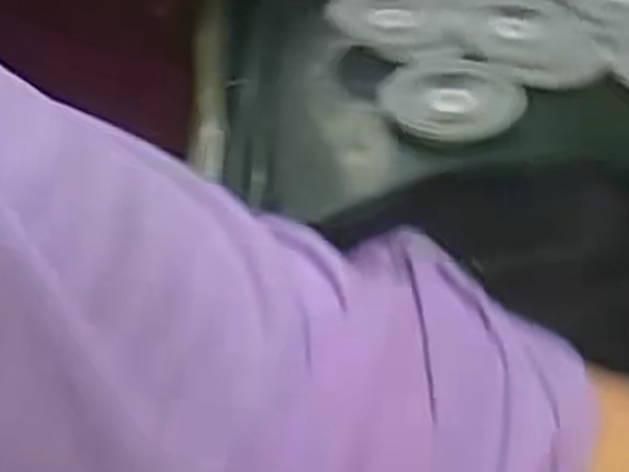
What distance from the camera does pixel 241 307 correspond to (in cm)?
20.9

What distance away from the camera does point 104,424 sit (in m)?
0.194

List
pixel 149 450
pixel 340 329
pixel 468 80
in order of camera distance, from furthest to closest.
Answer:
pixel 468 80, pixel 340 329, pixel 149 450

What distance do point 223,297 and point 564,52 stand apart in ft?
1.755

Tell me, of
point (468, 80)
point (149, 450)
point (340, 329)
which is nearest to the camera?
point (149, 450)

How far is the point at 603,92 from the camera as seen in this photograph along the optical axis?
2.173 ft

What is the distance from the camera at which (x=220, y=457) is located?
20.1cm

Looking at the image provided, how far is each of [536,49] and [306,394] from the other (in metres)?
0.525

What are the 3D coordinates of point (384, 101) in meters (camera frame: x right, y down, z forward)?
(0.047, -0.091, 0.672)

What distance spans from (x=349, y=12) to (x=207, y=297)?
54.4 centimetres

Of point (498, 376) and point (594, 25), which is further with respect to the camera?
point (594, 25)

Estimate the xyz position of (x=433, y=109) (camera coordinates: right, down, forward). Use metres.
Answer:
(0.078, -0.083, 0.655)

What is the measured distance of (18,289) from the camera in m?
0.179

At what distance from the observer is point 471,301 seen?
242 mm

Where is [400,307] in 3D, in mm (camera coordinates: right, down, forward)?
(20, 17, 231)

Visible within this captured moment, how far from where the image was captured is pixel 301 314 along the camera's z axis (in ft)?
0.708

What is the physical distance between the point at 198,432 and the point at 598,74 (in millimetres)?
539

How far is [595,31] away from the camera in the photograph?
707 mm

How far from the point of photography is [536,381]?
24.1 cm

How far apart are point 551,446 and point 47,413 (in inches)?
4.52

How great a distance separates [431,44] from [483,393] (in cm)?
49.5

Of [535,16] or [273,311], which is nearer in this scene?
[273,311]

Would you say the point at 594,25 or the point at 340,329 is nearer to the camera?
the point at 340,329
